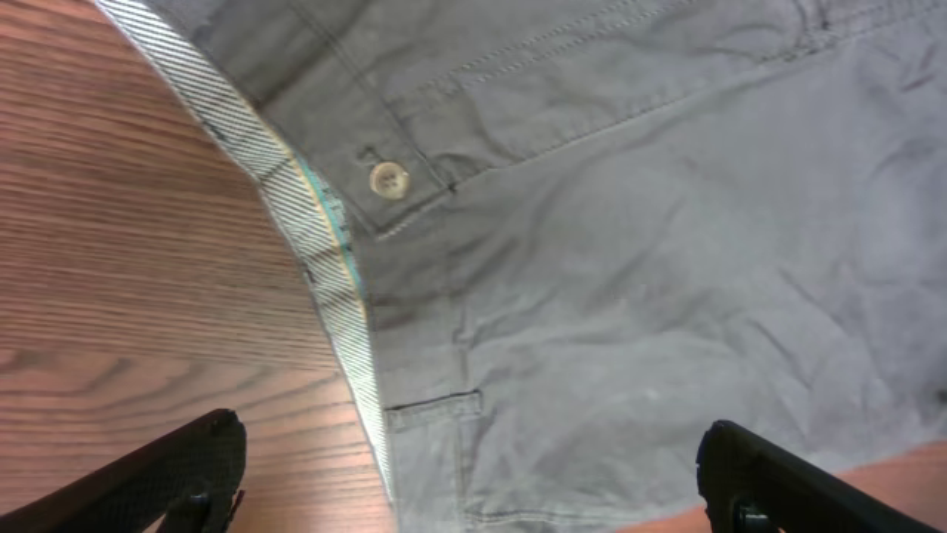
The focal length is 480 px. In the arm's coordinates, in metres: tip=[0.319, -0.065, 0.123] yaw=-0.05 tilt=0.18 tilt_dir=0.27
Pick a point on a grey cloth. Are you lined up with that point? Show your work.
Grey cloth: pixel (653, 258)
Where the gripper would land: (423, 229)
Gap right in the image ≈ 0.114 m
Gap up in the image ≈ -0.020 m
Image right, in the arm's axes = (cos(yaw), sin(yaw)) = (cos(-0.05), sin(-0.05)) = (0.999, -0.050)
Image up, in the arm's axes = (-sin(yaw), cos(yaw)) = (0.050, 0.999)
Move = gap right · image right + gap up · image up = 0.114 · (0.999, -0.050) + (-0.020) · (0.050, 0.999) = (0.113, -0.026) m
Target = tip + move = (0.319, -0.065) + (0.113, -0.026) = (0.432, -0.091) m
Length of the move = √(0.113² + (-0.026)²) = 0.116 m
Lined up (within 0.02 m)? 0.116 ≥ 0.02, so no
